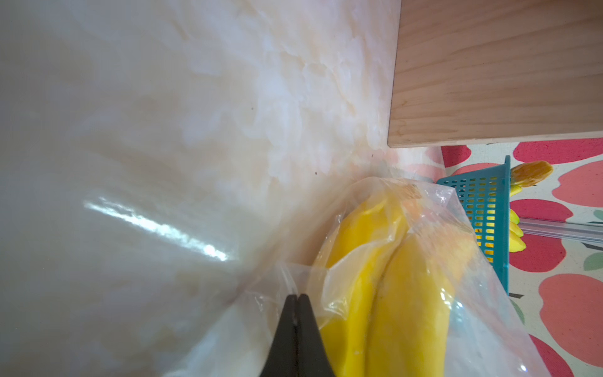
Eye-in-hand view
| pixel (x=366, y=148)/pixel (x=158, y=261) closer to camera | Pixel (x=158, y=261) |
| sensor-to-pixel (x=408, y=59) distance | 22.3 cm |
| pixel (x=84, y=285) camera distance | 5.9 cm |
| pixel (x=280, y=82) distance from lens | 11.0 cm |
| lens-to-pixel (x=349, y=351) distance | 9.0 cm |
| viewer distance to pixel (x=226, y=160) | 8.9 cm |
